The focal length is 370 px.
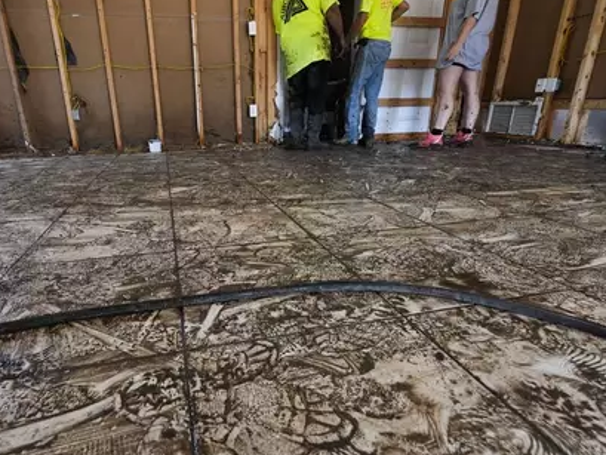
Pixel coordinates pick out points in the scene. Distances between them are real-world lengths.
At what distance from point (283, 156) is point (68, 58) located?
244 centimetres

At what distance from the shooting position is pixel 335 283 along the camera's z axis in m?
0.99

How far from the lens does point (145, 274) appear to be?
41.1 inches

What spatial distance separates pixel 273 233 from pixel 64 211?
1064 mm

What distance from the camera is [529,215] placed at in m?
1.73

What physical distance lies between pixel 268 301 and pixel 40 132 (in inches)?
154

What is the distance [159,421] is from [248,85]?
407cm

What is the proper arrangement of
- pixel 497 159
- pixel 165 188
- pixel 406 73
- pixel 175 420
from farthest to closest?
pixel 406 73 > pixel 497 159 > pixel 165 188 > pixel 175 420

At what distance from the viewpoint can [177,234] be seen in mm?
1374

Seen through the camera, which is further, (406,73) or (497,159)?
(406,73)

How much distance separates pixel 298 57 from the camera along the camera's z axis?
3398 mm

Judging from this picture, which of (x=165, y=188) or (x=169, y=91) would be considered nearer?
(x=165, y=188)

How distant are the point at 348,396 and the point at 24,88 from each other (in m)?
4.34

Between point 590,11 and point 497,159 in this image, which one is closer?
point 497,159

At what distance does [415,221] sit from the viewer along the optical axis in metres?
1.59

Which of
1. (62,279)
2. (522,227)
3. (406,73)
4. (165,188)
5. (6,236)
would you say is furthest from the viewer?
(406,73)

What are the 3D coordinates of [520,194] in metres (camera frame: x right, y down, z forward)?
(1.12, -0.17, 2.10)

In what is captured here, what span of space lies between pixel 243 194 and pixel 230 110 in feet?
8.28

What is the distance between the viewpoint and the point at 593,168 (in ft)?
9.52

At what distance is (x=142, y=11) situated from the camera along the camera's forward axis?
3579mm

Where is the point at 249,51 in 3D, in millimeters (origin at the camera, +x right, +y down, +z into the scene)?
(-618, -1952, 4025)

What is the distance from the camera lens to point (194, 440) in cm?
53

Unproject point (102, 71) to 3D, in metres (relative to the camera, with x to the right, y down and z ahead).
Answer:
(-2.10, -1.62, 3.60)
